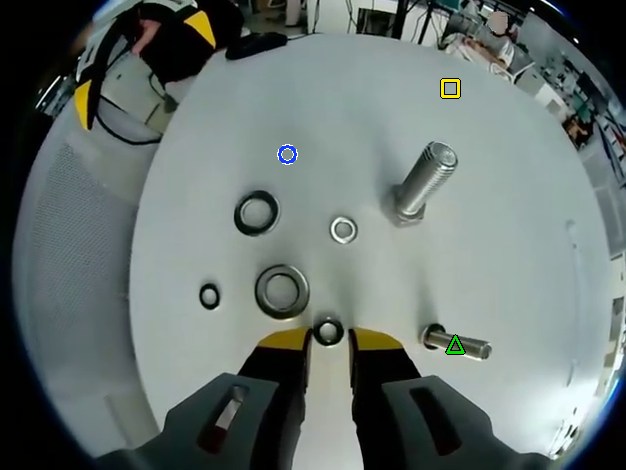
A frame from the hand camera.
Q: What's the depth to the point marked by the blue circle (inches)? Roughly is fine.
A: 6 inches.
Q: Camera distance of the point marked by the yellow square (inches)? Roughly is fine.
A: 8 inches.
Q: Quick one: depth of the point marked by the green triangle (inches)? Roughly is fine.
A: 3 inches.
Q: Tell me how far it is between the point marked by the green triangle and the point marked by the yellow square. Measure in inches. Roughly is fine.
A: 13 inches.
